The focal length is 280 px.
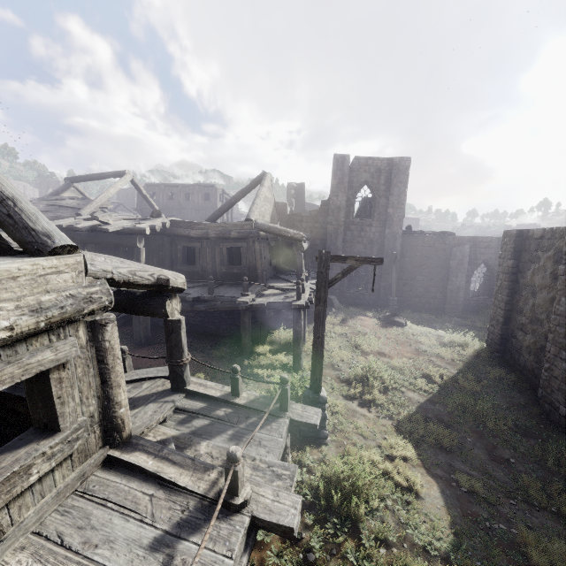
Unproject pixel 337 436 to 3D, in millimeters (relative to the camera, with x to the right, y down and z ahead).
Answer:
(1391, 3925, 7238)

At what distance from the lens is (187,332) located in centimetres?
1470

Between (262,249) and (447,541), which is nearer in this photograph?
(447,541)

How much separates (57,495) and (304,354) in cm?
1036

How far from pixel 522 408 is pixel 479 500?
585 cm

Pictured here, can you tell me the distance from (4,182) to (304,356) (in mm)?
11516

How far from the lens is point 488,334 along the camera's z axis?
14.2 meters

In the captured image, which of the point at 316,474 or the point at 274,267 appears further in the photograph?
the point at 274,267

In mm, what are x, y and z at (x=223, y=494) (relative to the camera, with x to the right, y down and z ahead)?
(-709, 2517, 3363)

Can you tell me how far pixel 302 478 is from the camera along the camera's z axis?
578cm

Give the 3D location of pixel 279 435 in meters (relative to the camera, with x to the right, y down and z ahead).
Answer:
(-0.06, 2.90, 5.37)

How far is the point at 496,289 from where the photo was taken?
13781 millimetres

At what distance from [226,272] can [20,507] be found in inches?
446

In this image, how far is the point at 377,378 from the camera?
37.1 ft

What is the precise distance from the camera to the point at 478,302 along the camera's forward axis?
23.3 m

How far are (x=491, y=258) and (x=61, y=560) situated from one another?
27863mm

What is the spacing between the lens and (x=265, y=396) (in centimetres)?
638

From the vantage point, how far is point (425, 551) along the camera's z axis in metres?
4.67

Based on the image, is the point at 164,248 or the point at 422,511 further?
the point at 164,248

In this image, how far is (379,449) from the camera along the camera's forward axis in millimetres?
7145

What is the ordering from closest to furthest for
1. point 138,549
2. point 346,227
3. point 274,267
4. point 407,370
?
point 138,549 < point 407,370 < point 274,267 < point 346,227

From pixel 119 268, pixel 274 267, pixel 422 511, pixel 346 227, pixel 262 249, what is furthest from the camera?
pixel 346 227

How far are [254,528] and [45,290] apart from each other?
398 centimetres
